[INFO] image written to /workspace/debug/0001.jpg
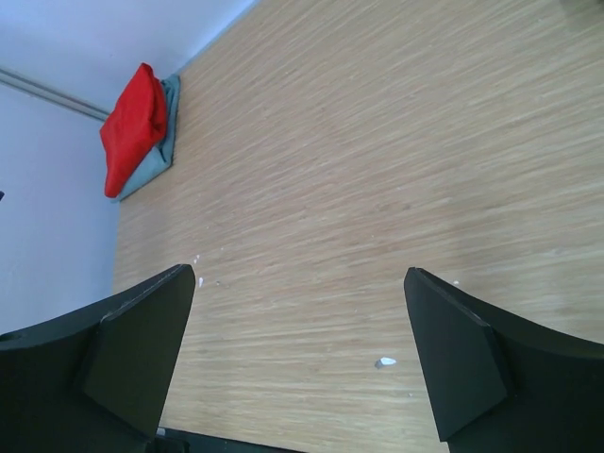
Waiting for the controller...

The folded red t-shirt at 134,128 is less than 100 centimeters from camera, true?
yes

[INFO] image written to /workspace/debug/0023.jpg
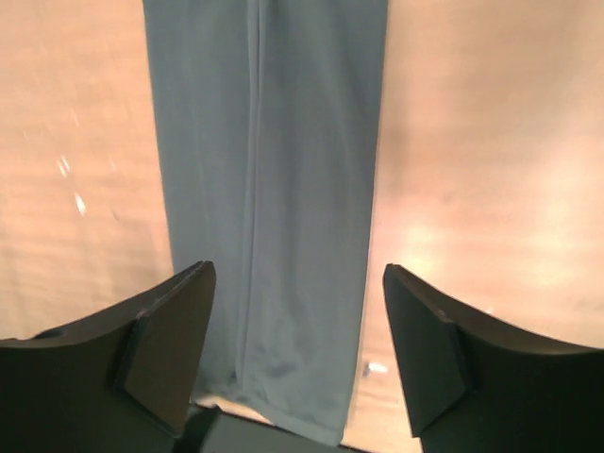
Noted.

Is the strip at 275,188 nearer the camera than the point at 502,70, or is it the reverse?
the point at 502,70

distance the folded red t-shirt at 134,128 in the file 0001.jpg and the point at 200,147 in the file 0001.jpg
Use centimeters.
roughly 16.5 centimeters

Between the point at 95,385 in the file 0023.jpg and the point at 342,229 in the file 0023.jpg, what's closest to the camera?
the point at 95,385 in the file 0023.jpg

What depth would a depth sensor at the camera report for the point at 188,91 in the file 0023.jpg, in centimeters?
roughly 31.2 centimeters

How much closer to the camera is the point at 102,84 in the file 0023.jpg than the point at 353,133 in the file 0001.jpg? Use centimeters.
10.1 centimeters

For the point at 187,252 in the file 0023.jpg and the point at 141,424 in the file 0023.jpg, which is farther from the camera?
the point at 187,252 in the file 0023.jpg

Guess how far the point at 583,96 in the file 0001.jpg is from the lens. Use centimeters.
roughly 29.6 centimeters

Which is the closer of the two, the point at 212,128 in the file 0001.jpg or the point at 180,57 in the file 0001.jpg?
the point at 212,128 in the file 0001.jpg

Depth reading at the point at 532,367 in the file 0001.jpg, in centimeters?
roughly 6.5 centimeters

